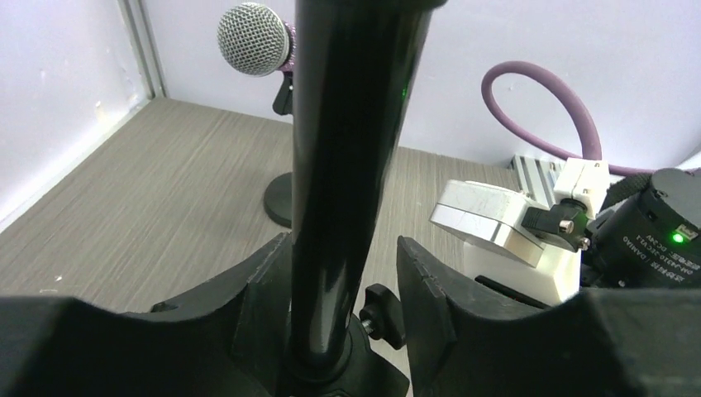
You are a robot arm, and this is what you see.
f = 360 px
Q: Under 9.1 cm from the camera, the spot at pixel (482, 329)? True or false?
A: True.
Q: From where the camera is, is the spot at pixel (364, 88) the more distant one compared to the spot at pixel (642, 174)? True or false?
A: False.
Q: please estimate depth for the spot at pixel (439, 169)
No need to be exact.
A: About 64 cm.
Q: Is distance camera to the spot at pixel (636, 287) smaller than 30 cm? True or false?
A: True.
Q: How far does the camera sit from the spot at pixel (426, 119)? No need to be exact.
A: About 65 cm.
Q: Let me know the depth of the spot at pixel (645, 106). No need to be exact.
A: About 57 cm.
